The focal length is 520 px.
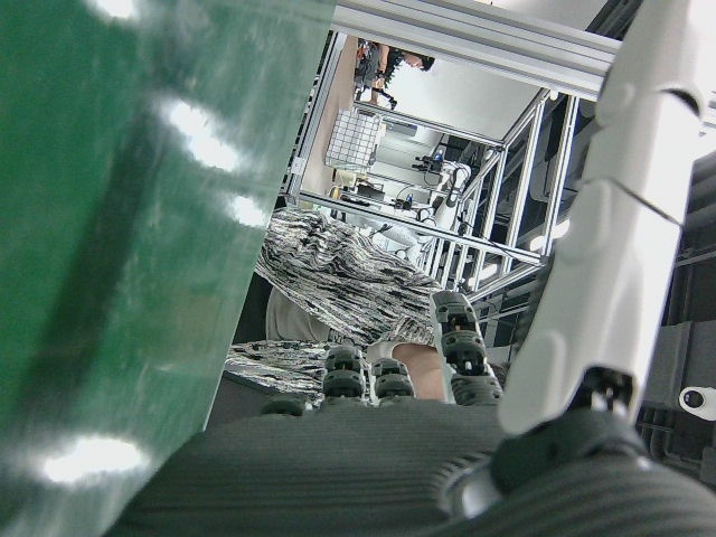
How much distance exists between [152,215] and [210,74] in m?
0.04

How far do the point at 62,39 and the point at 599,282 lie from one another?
0.268 ft

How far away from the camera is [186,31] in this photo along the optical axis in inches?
4.16

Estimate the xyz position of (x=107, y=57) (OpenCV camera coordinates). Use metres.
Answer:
(-0.040, -0.034, 0.082)

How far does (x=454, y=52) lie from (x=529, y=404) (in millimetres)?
540

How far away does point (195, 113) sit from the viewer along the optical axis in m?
0.12

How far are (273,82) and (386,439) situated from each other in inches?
5.69

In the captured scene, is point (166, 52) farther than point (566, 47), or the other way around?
point (566, 47)

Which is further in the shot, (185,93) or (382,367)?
(382,367)

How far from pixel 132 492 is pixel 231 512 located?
109mm

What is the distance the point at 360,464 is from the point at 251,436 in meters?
0.02

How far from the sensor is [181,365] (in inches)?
7.09

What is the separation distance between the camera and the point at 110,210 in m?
0.10

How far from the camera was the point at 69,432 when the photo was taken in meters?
0.11

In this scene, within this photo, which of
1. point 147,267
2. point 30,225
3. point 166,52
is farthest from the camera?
point 147,267

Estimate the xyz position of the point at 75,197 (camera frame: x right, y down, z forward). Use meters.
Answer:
(-0.046, -0.012, 0.085)

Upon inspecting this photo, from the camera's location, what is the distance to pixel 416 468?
0.08m

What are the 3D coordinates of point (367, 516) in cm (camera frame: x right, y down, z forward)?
(0.1, 3.5, 7.4)

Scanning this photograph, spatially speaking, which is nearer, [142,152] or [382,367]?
[142,152]

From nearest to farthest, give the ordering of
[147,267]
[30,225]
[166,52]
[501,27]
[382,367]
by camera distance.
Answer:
[30,225], [166,52], [147,267], [382,367], [501,27]

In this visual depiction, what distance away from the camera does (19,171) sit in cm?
6.9

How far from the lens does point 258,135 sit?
19.2cm

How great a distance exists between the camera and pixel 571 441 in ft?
0.23
